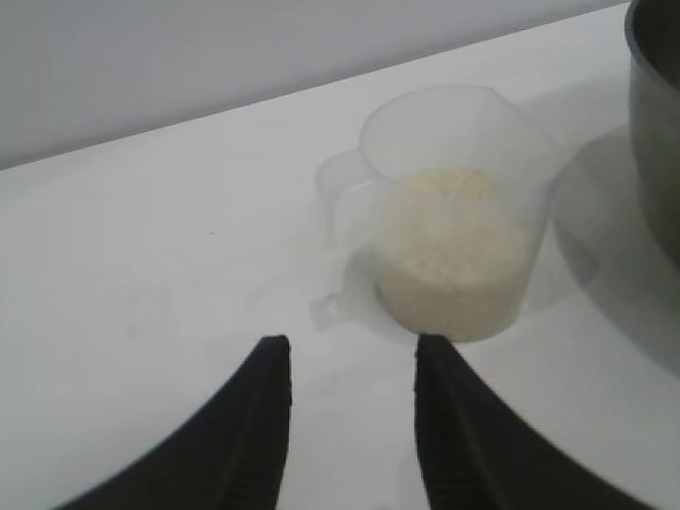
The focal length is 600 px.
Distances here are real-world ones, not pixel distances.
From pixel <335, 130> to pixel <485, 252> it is 0.18 m.
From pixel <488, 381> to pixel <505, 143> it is 0.10 m.
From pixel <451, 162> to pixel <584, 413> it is 0.11 m.
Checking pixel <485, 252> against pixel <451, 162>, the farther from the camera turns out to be pixel <451, 162>.
